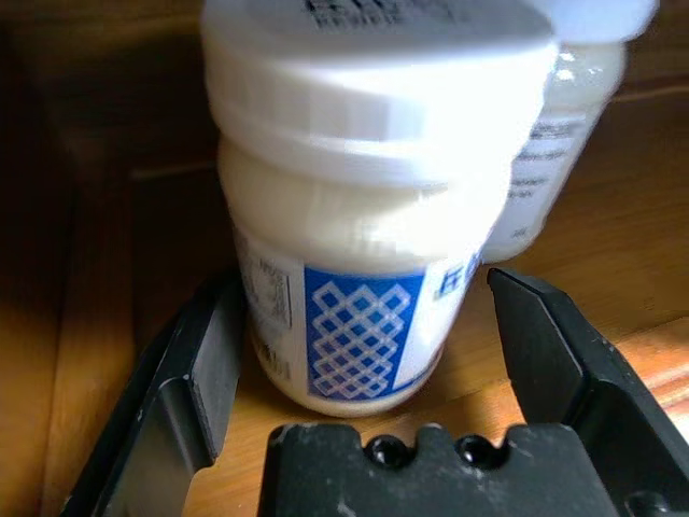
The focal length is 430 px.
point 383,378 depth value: 9.9 centimetres
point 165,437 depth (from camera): 6.8 centimetres
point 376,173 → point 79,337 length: 11.2 centimetres
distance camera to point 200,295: 8.8 centimetres
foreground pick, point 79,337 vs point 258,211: point 258,211
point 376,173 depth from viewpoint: 6.0 centimetres
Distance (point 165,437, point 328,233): 4.3 centimetres
